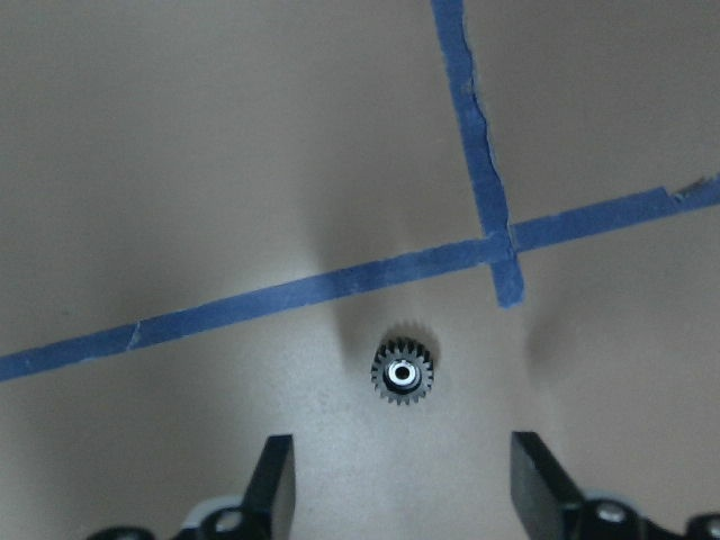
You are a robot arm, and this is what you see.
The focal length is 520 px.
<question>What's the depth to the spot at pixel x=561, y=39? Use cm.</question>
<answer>Close to 17 centimeters.</answer>
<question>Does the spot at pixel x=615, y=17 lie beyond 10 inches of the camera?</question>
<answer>No</answer>
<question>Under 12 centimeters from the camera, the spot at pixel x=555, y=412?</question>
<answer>No</answer>
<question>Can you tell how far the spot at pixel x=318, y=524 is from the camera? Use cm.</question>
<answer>Its depth is about 21 centimeters.</answer>
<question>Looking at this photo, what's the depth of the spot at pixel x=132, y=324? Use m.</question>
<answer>The camera is 0.20 meters from the spot at pixel x=132, y=324.</answer>
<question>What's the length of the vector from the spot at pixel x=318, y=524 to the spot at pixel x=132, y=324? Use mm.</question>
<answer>About 106 millimeters apart.</answer>
